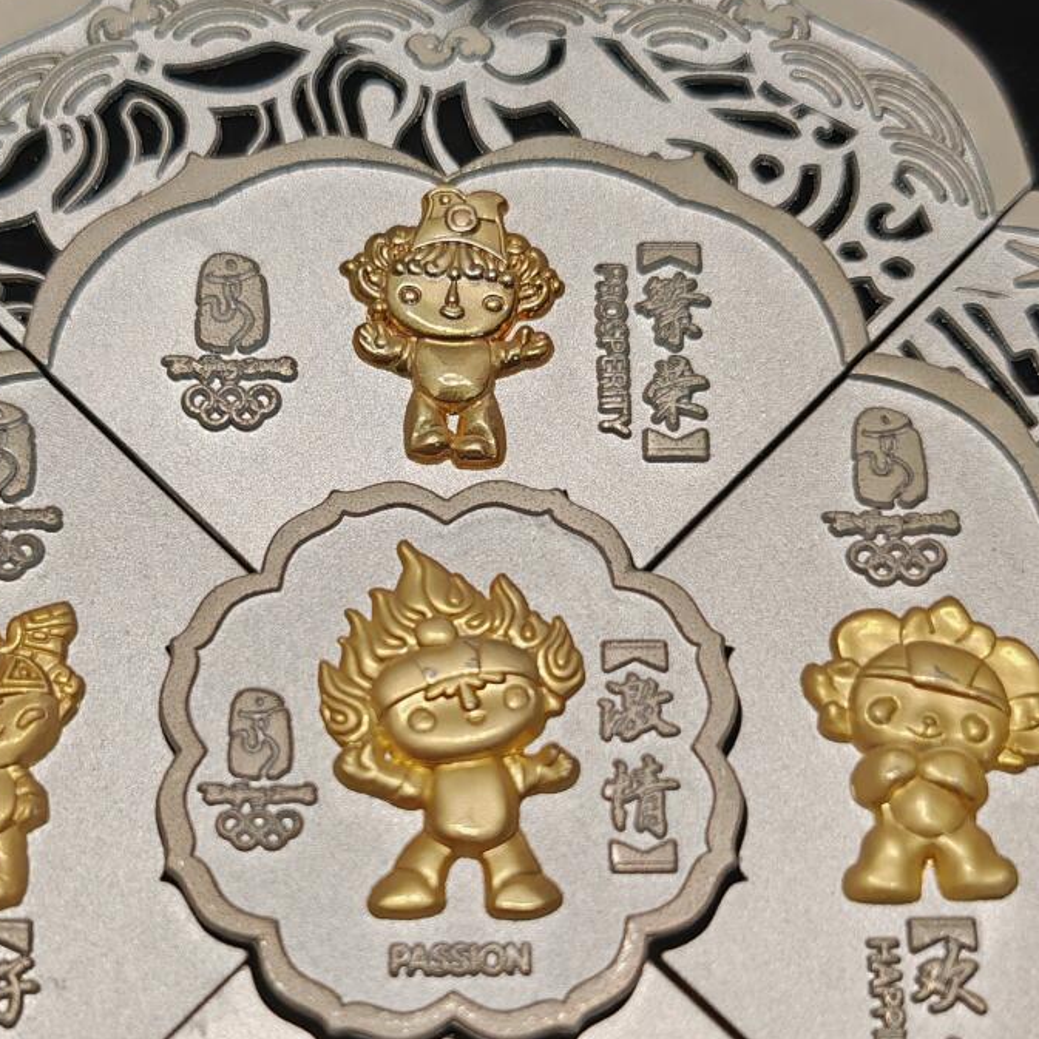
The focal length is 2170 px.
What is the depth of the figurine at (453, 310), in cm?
22.1
